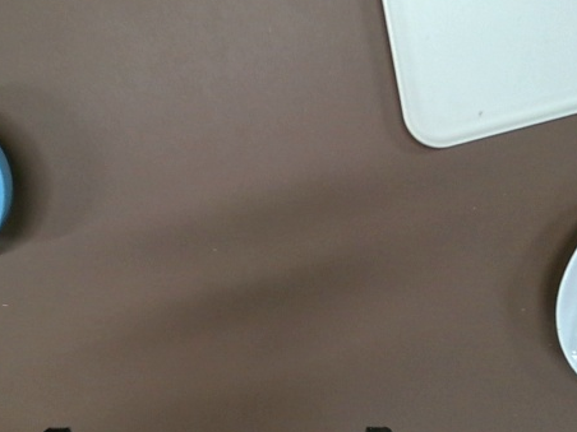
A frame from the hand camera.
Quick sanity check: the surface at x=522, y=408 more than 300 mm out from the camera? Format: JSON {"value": true}
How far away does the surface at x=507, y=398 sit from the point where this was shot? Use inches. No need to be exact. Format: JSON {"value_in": 19}
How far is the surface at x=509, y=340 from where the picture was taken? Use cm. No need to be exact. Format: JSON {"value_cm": 48}
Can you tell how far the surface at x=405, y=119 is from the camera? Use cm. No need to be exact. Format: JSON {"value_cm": 43}
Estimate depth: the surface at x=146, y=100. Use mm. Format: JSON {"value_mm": 414}
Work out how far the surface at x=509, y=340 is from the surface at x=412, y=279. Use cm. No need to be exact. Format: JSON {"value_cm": 12}
